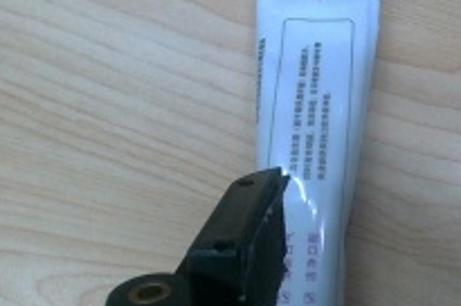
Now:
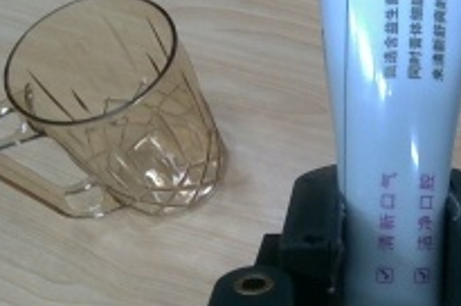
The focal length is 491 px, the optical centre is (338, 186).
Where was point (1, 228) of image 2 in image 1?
out of view
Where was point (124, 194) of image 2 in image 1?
out of view
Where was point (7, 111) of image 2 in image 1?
out of view
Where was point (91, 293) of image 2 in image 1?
out of view
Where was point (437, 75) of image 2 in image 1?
moved
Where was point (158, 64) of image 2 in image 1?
out of view
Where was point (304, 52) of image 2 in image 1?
out of view
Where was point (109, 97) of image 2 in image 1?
out of view
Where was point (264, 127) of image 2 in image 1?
out of view
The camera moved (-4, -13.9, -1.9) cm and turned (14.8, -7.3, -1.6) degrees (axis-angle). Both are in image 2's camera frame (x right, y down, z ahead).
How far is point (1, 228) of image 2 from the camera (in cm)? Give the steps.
Match in image 1: out of view, so can't triangulate
Estimated depth ≈ 29.2 cm
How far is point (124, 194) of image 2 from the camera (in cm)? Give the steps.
Match in image 1: out of view, so can't triangulate
Estimated depth ≈ 26.1 cm
